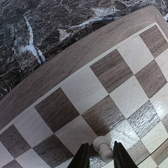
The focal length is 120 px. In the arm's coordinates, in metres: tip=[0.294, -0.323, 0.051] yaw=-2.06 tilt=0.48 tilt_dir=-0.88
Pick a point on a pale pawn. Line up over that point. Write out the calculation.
Pale pawn: pixel (102, 148)
Where the gripper would land: (101, 148)
Gap right in the picture: about -0.001 m
Gap up in the picture: about 0.003 m
Picture right, in the arm's axes = (cos(yaw), sin(yaw)) = (cos(-2.06), sin(-2.06)) = (-0.470, -0.883)
Picture up, in the arm's axes = (-sin(yaw), cos(yaw)) = (0.883, -0.470)
Move = gap right * picture right + gap up * picture up = -0.001 * (-0.470, -0.883) + 0.003 * (0.883, -0.470) = (0.003, -0.001) m
New position = tip + move = (0.294, -0.323) + (0.003, -0.001) = (0.297, -0.324) m
Length of the move = sqrt(0.003^2 + (-0.001)^2) = 0.003 m
Already lined up (within 0.02 m)? 0.003 < 0.02, so yes
